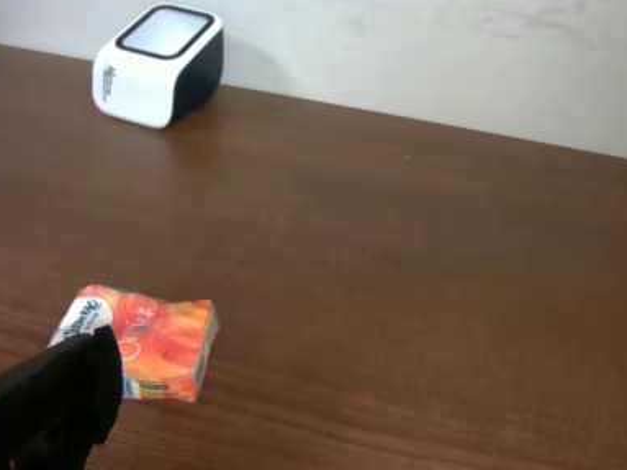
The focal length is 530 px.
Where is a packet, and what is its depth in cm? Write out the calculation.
Position in the image: (166, 331)
Opposite edges: (125, 397), (139, 294)
Size in pixels = sqrt((139 - 125)^2 + (397 - 294)^2) = 104 px
Actual size: about 5.3 cm
Distance = focal length * actual size / size in pixels = 530 * 5.3 / 104 = 27.0 cm
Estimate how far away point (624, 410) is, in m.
0.30
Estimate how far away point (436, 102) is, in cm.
62.0
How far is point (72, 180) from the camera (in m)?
0.42
